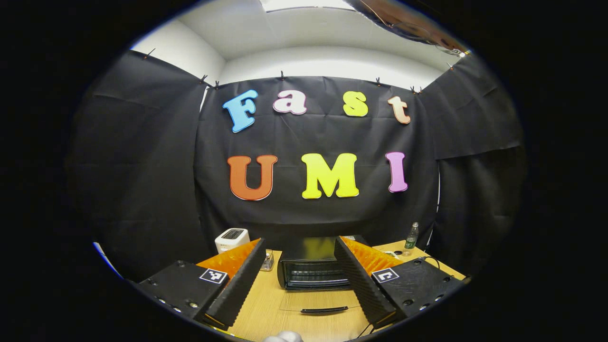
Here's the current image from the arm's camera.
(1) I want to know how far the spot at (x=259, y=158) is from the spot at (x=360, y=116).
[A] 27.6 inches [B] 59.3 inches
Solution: A
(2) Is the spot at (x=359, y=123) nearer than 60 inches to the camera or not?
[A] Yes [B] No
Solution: A
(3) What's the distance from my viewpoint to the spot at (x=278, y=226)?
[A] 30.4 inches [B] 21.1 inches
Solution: A
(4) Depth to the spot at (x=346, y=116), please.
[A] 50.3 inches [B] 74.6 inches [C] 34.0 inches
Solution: C
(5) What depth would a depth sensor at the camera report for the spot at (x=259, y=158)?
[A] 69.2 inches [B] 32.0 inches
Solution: B
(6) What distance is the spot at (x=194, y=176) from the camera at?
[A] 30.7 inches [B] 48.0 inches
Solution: A
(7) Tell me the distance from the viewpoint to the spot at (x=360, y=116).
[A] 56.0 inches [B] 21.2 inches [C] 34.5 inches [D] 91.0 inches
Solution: C
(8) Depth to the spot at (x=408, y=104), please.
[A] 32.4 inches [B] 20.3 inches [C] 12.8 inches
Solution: A
